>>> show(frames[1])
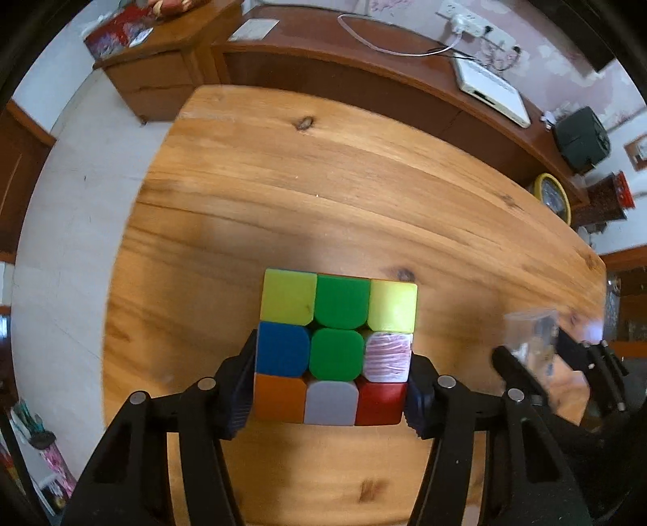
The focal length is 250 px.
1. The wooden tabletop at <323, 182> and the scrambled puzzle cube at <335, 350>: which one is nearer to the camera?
scrambled puzzle cube
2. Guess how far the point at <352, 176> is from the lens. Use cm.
16.5
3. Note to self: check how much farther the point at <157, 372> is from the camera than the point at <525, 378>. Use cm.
3.6
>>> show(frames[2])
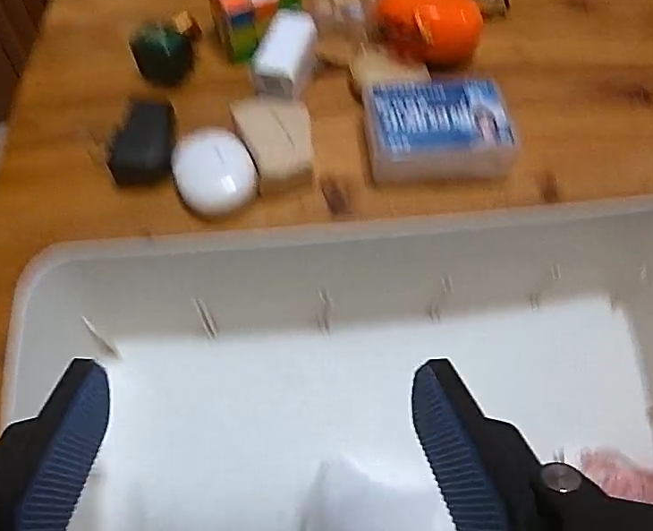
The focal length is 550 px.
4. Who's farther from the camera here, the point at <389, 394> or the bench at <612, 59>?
bench at <612, 59>
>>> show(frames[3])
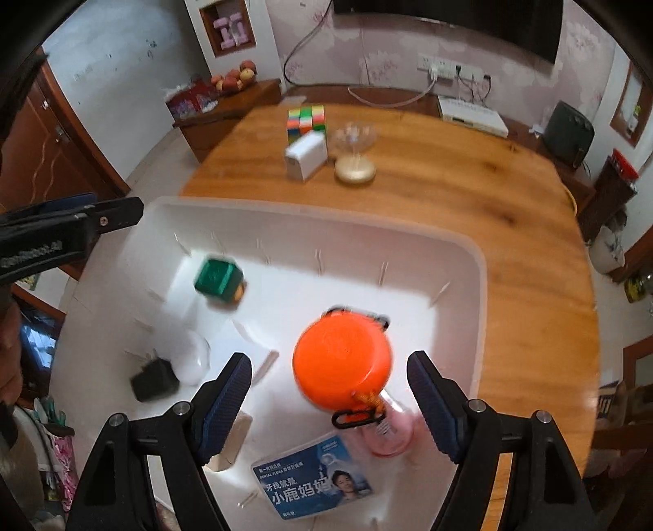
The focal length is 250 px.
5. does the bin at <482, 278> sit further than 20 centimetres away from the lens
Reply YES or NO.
NO.
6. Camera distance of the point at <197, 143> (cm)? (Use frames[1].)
15.3
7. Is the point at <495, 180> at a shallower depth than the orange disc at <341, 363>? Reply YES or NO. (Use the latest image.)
NO.
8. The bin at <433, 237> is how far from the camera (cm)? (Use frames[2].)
22.5
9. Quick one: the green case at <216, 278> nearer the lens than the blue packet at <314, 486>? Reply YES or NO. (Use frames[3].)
NO.
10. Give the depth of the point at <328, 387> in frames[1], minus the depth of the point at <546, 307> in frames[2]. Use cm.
-21.0
